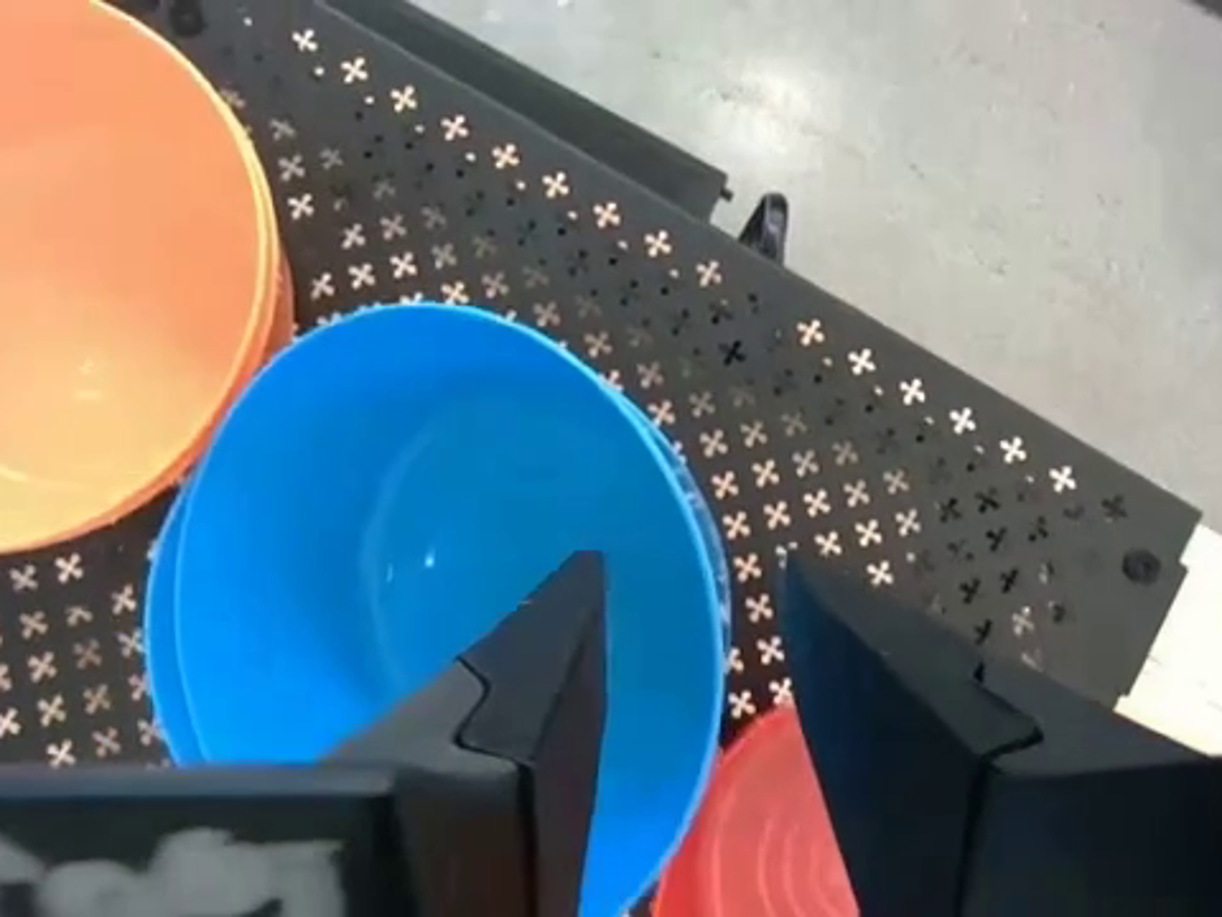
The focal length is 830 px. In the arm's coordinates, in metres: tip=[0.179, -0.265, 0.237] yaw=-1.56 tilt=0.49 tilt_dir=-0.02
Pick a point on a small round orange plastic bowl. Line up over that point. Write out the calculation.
Small round orange plastic bowl: pixel (54, 278)
Spot straight below the gripper: (682, 587)
Gap right in the image ≈ -0.153 m
Gap up in the image ≈ 0.075 m
Image right, in the arm's axes = (cos(yaw), sin(yaw)) = (cos(-1.56), sin(-1.56)) = (0.011, -1.000)
Image up, in the arm's axes = (-sin(yaw), cos(yaw)) = (1.000, 0.011)
Move = gap right × image right + gap up × image up = -0.153 × (0.011, -1.000) + 0.075 × (1.000, 0.011) = (0.073, 0.154) m
Goal = tip + move = (0.179, -0.265) + (0.073, 0.154) = (0.252, -0.111) m
Distance to move = √(0.073² + 0.154²) = 0.170 m
Lined up to begin with (within 0.02 m)? 0.170 ≥ 0.02, so no
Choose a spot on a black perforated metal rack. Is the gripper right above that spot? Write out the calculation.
Black perforated metal rack: pixel (869, 459)
Spot straight below the gripper: (682, 587)
Gap right in the image ≈ 0.054 m
Gap up in the image ≈ 0.032 m
Image right, in the arm's axes = (cos(yaw), sin(yaw)) = (cos(-1.56), sin(-1.56)) = (0.011, -1.000)
Image up, in the arm's axes = (-sin(yaw), cos(yaw)) = (1.000, 0.011)
Move = gap right × image right + gap up × image up = 0.054 × (0.011, -1.000) + 0.032 × (1.000, 0.011) = (0.033, -0.054) m
Goal = tip + move = (0.179, -0.265) + (0.033, -0.054) = (0.212, -0.319) m
Distance to move = √(0.033² + (-0.054)²) = 0.063 m
Lined up (within 0.02 m)? 0.063 ≥ 0.02, so no
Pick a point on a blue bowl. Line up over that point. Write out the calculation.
Blue bowl: pixel (431, 457)
Spot straight below the gripper: (682, 587)
Gap right in the image ≈ -0.056 m
Gap up in the image ≈ 0.029 m
Image right, in the arm's axes = (cos(yaw), sin(yaw)) = (cos(-1.56), sin(-1.56)) = (0.011, -1.000)
Image up, in the arm's axes = (-sin(yaw), cos(yaw)) = (1.000, 0.011)
Move = gap right × image right + gap up × image up = -0.056 × (0.011, -1.000) + 0.029 × (1.000, 0.011) = (0.028, 0.056) m
Goal = tip + move = (0.179, -0.265) + (0.028, 0.056) = (0.207, -0.209) m
Distance to move = √(0.028² + 0.056²) = 0.063 m
Lined up to begin with (within 0.02 m)? 0.063 ≥ 0.02, so no
